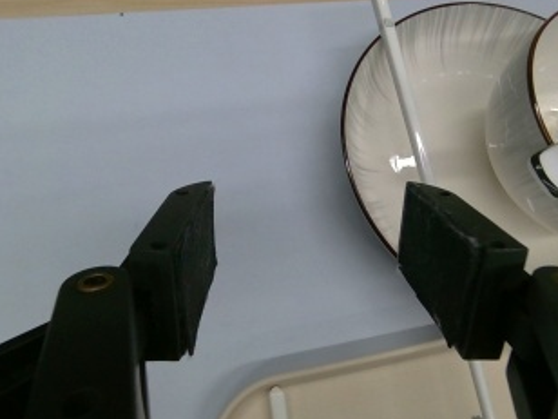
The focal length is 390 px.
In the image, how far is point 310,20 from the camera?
0.252 m

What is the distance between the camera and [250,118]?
0.226 m

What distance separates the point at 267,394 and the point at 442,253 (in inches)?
4.77

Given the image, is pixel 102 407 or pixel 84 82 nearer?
pixel 102 407

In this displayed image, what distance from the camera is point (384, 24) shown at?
21.0 centimetres

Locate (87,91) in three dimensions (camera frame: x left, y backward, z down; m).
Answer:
(0.105, -0.217, -0.065)

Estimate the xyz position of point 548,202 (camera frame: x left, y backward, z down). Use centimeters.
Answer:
(-11.5, -16.6, -0.3)

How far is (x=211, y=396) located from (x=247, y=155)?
0.404 feet

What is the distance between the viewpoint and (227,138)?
221 mm

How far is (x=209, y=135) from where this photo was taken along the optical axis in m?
0.220

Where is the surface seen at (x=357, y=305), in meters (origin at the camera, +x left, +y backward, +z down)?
(-0.040, -0.200, 0.049)

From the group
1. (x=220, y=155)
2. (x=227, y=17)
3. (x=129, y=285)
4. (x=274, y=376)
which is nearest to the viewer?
(x=129, y=285)

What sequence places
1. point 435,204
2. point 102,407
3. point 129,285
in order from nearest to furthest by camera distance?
point 102,407 < point 129,285 < point 435,204

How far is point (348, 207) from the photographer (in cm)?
21.5

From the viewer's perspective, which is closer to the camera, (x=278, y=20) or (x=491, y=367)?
(x=491, y=367)

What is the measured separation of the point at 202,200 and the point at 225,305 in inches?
4.29

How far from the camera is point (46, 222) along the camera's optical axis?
19.0cm

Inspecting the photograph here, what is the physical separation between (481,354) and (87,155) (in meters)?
0.197

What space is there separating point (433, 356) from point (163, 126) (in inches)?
7.26

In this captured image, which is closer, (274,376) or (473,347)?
(473,347)

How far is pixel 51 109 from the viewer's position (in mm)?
208

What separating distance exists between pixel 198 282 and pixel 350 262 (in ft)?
0.426

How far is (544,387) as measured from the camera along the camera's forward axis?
65 mm
